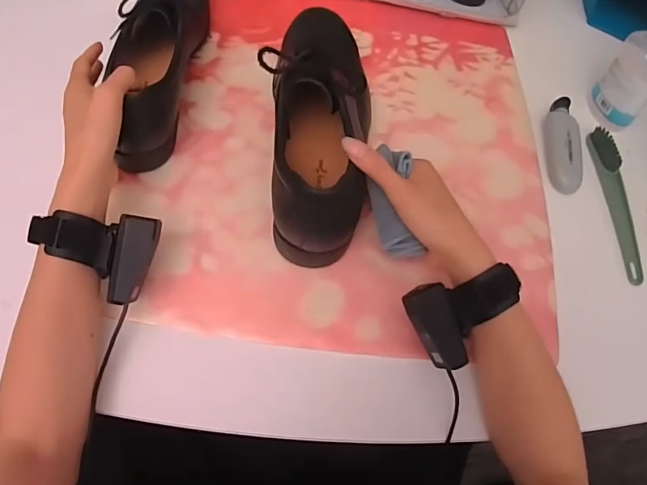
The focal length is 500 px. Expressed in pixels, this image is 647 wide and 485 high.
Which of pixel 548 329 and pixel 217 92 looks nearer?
pixel 548 329

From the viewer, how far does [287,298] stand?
1.373 ft

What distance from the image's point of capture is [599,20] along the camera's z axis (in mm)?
634

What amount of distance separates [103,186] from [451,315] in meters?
0.288

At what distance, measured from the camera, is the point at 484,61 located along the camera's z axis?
1.851ft

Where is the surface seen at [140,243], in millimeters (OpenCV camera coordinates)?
(-136, 1, 356)

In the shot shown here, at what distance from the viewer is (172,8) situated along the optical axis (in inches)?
16.01

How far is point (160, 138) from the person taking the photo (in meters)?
0.427

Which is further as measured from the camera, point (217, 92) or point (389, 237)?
point (217, 92)

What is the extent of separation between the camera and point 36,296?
31.8cm

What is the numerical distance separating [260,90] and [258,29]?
0.098m

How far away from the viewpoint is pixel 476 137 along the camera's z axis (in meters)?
0.512

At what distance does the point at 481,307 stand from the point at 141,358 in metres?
0.271

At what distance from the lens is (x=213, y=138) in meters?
0.473

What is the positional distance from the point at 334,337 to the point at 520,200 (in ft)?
0.785

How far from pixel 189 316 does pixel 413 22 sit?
442mm

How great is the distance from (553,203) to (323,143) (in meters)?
0.260

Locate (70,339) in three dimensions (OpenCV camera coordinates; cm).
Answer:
(-18.2, 7.5, 32.5)

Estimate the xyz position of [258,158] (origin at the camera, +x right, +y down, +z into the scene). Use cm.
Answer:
(-6.2, -8.1, 47.1)

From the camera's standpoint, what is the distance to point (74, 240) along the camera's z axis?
1.089 feet
